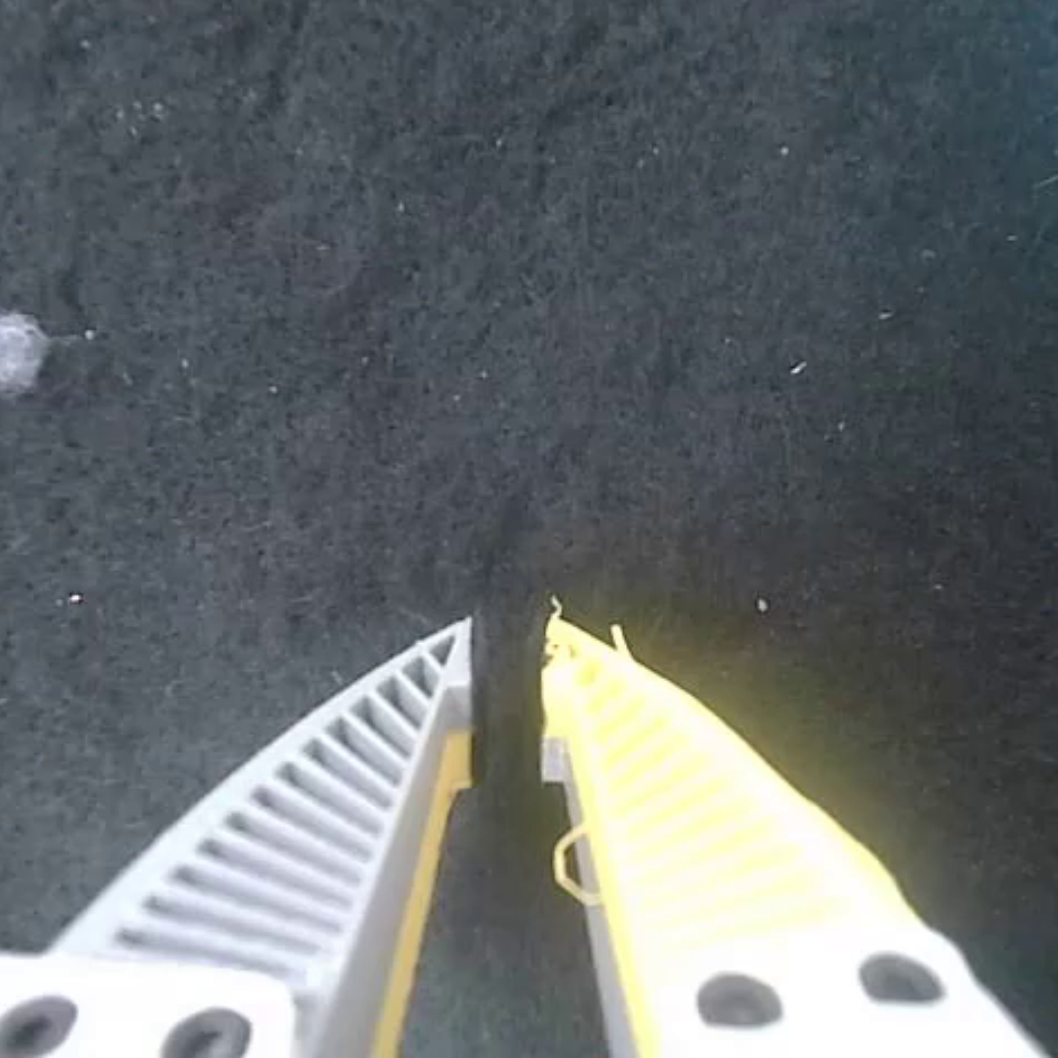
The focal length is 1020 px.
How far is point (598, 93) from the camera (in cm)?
14.2
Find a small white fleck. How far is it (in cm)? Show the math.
Pixel: (3, 347)
Edges: (7, 313), (7, 394)
Size in the image = 394 - 313 = 81 px
True size ≈ 1.1 cm
Distance from the camera = focal length × true size / size in the image = 1020 × 1.1 / 81 = 13.9 cm
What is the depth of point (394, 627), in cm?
13.8
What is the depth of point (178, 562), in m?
0.14
